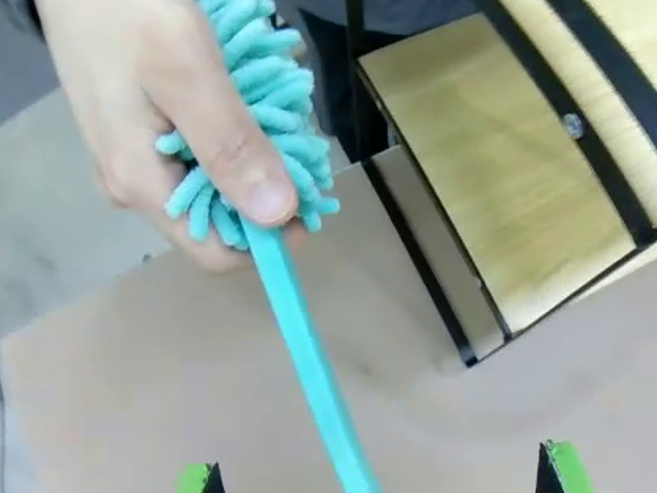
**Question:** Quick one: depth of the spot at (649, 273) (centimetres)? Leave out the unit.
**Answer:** 45.8

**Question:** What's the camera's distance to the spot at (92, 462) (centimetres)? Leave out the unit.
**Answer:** 45.3

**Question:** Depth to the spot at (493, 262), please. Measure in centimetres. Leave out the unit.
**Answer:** 31.2

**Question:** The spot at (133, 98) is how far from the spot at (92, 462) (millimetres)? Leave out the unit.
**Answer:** 395

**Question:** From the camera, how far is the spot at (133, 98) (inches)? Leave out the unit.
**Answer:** 6.8

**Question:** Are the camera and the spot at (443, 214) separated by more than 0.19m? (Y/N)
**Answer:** Y.

